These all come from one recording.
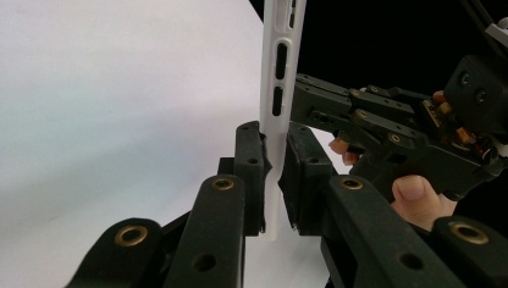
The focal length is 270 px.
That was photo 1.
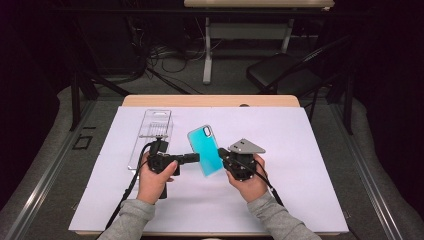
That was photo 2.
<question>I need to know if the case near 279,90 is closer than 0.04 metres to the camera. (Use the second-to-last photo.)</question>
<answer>no</answer>
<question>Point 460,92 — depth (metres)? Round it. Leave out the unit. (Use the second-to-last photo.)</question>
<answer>0.17</answer>
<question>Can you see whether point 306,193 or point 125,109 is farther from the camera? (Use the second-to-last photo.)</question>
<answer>point 125,109</answer>
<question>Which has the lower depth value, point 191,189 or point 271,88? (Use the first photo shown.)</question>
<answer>point 271,88</answer>
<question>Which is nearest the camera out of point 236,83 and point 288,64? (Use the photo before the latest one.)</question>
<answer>point 288,64</answer>
